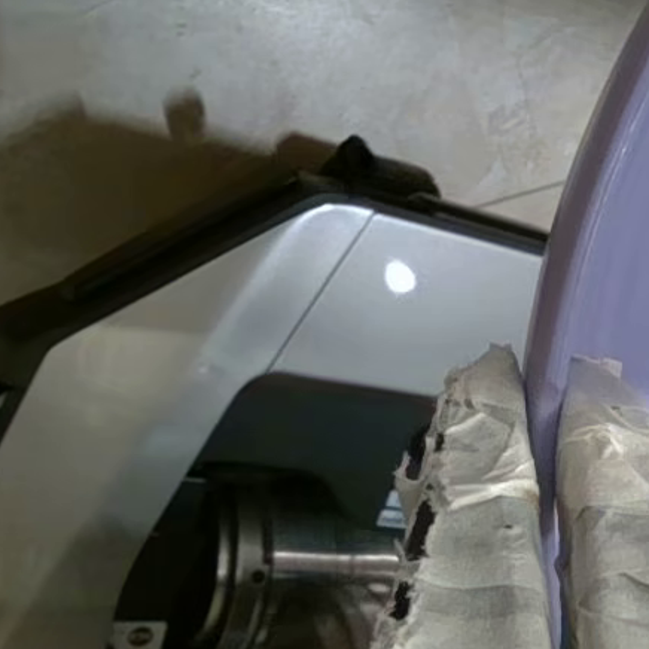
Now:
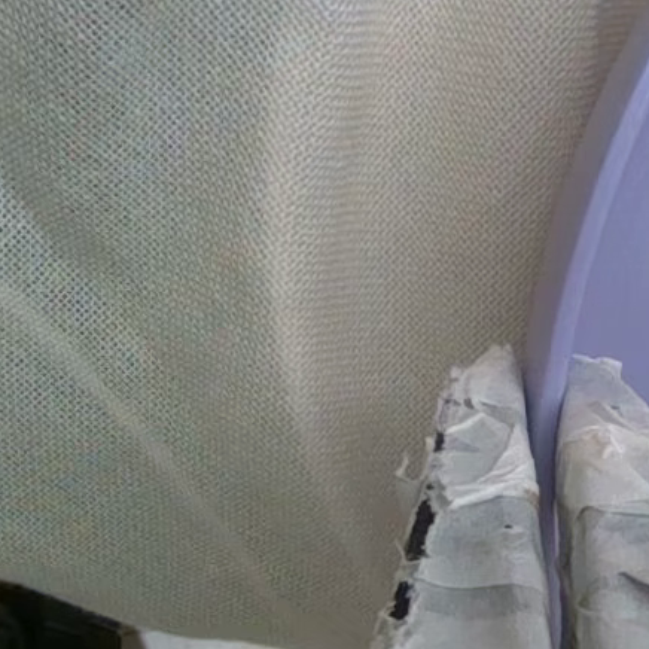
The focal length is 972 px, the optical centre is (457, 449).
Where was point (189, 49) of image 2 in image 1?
out of view
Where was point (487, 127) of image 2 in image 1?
out of view
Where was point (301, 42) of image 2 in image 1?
out of view
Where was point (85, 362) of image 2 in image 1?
out of view
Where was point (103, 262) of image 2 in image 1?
out of view
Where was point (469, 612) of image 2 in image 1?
on the gripper
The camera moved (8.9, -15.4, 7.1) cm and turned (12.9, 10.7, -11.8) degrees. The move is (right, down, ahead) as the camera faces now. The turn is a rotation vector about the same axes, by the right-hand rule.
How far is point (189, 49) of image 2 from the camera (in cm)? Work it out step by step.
In image 1: out of view, so can't triangulate
Depth: about 11.0 cm
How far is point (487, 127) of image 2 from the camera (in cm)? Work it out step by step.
In image 1: out of view, so can't triangulate
Depth: about 12.5 cm
